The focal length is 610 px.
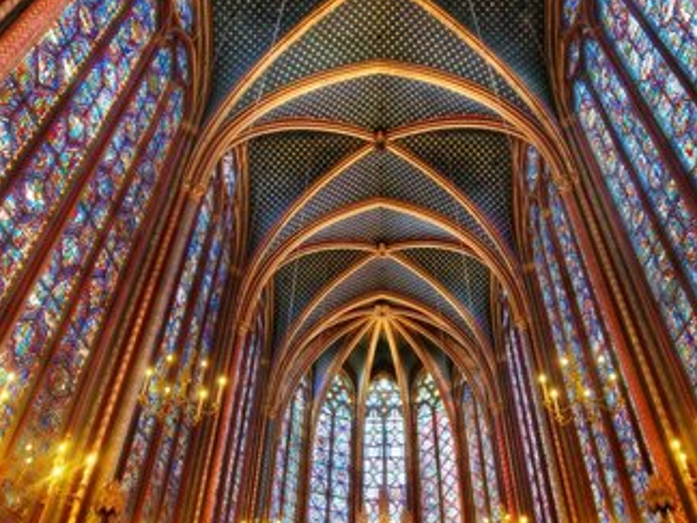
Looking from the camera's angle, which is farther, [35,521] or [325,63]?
[325,63]

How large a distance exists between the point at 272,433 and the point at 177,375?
27.5ft

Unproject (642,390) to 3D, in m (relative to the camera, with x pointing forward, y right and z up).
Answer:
(9.95, 5.05, -2.22)

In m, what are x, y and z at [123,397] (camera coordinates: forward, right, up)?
(10.48, -3.83, -2.36)

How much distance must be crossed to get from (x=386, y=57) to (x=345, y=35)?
1241 mm

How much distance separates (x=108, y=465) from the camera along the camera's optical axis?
9813 millimetres

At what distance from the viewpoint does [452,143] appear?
62.6ft

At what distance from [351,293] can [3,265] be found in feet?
55.3

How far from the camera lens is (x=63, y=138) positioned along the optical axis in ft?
33.7

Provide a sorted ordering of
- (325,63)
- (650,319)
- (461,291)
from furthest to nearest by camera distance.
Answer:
(461,291) → (325,63) → (650,319)

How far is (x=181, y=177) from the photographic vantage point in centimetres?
1418

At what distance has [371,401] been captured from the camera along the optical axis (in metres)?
27.2

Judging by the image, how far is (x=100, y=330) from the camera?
11.0 m

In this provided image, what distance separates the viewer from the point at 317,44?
16.2 meters

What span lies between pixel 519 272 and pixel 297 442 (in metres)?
11.8

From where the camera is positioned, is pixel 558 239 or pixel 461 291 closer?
pixel 558 239

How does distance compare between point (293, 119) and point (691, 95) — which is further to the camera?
point (293, 119)

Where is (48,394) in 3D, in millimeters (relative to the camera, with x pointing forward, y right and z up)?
(9470, -4596, -2087)

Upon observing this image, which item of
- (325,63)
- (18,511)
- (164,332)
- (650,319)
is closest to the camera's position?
(18,511)

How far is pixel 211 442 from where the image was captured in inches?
604

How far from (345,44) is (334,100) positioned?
1820 millimetres

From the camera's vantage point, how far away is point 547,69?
15.6m

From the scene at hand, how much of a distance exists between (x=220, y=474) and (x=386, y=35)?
1242 cm
